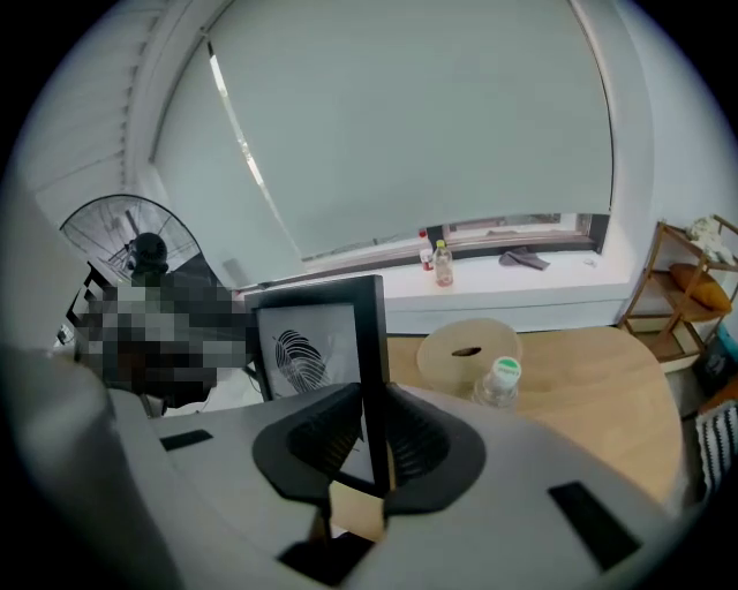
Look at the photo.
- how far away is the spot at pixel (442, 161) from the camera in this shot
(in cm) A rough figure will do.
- ~63 centimetres
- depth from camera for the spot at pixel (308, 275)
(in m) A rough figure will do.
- ~1.45 metres
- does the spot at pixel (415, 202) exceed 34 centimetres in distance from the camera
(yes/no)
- yes
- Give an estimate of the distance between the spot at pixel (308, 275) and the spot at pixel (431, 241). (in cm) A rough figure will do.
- ~104 centimetres
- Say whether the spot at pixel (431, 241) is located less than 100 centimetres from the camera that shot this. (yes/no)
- yes
